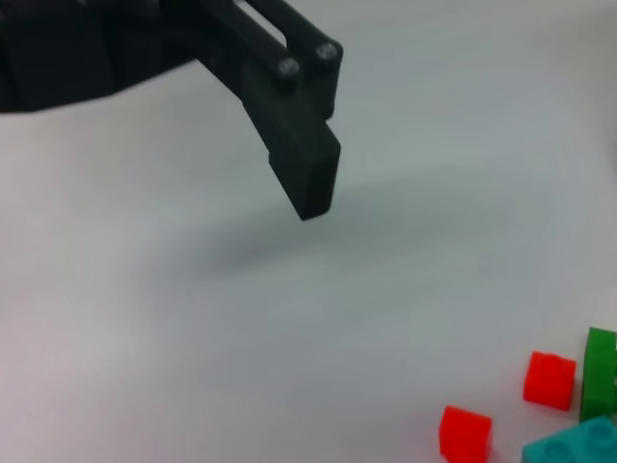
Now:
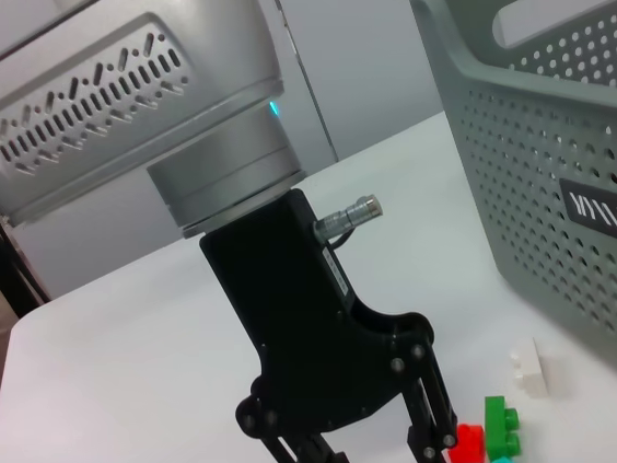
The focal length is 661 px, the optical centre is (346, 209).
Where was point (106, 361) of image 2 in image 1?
[96, 136]
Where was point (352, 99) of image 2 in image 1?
out of view
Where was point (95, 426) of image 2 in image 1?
[70, 212]
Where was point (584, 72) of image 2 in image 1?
out of view
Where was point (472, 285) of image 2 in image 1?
[574, 166]
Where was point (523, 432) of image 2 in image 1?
out of view
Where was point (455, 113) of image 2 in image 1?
out of view
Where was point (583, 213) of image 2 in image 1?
out of view
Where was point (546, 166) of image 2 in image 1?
out of view
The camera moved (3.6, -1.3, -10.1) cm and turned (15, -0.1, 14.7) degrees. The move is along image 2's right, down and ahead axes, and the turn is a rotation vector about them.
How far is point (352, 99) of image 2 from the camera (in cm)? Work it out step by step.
In image 1: out of view, so can't triangulate
Depth ≈ 78.4 cm
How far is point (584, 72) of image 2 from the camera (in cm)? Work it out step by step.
In image 1: out of view, so can't triangulate
Depth ≈ 43.6 cm
